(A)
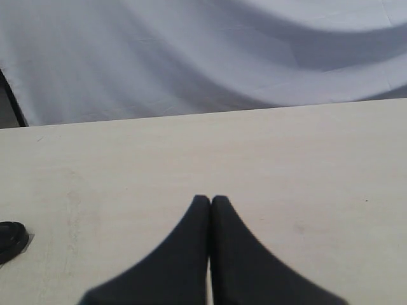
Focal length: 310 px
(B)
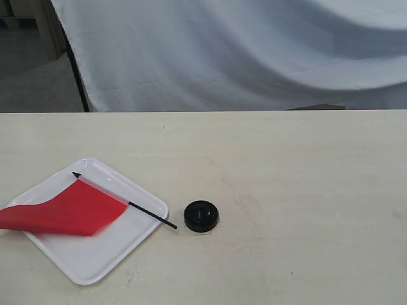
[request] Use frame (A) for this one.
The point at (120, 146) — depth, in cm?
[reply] 61.4
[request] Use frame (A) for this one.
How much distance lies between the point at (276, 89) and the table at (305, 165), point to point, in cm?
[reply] 69.6
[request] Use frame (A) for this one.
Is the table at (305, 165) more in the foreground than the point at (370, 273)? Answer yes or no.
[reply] No.
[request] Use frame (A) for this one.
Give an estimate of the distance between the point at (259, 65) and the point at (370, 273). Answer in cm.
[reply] 89.9
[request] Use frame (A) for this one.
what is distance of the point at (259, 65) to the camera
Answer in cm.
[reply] 112.2
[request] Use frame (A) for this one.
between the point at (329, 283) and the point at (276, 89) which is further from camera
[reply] point at (276, 89)
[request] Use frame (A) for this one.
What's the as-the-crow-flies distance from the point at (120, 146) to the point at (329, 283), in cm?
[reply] 43.4
